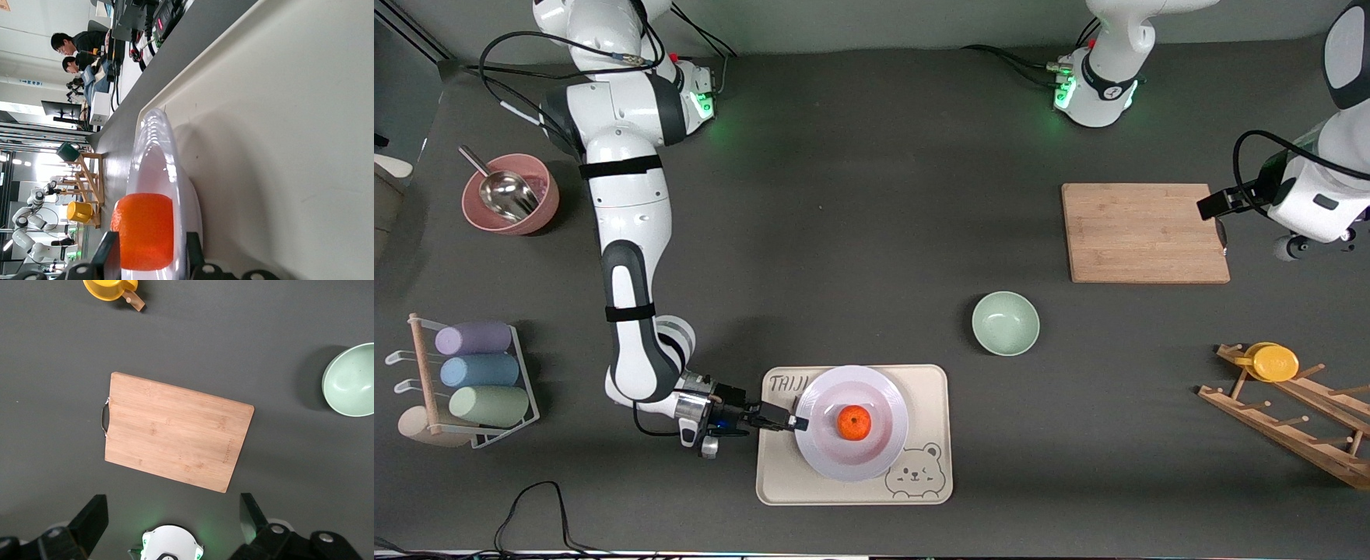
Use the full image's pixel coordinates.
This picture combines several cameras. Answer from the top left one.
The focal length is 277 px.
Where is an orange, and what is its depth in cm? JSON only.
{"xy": [144, 231], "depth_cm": 20.2}
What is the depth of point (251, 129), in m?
0.167
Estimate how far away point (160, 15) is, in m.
0.391
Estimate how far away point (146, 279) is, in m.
0.267
